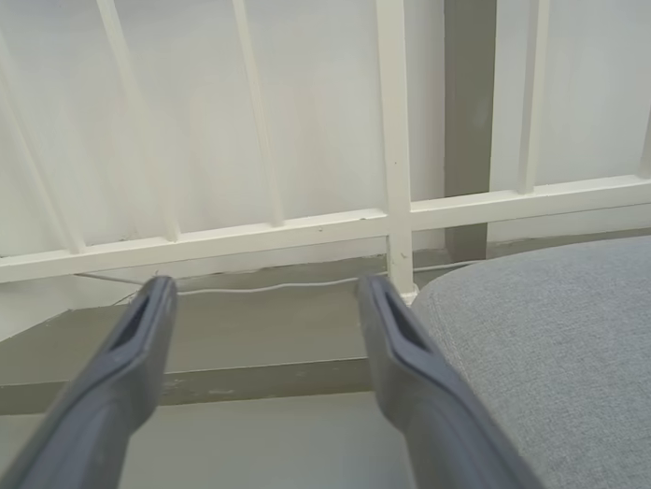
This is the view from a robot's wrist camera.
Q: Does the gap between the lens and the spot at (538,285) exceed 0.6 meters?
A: No
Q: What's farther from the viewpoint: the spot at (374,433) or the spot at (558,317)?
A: The spot at (374,433)
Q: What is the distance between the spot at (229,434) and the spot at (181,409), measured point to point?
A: 0.108 meters
